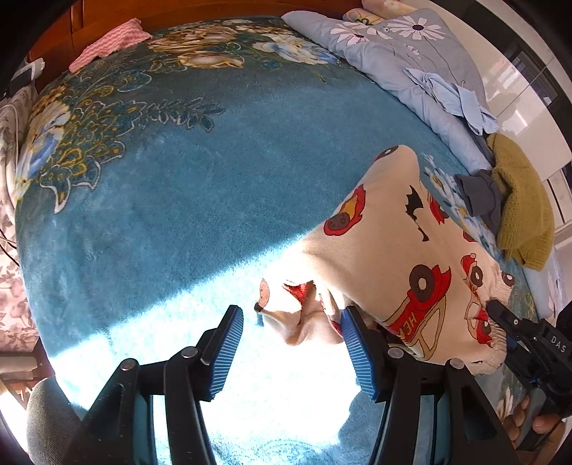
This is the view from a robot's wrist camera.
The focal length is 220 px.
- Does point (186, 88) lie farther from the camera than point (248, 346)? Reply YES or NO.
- YES
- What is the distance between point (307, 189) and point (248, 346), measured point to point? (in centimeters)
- 13.6 centimeters
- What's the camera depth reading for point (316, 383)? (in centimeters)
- 13.3 centimeters
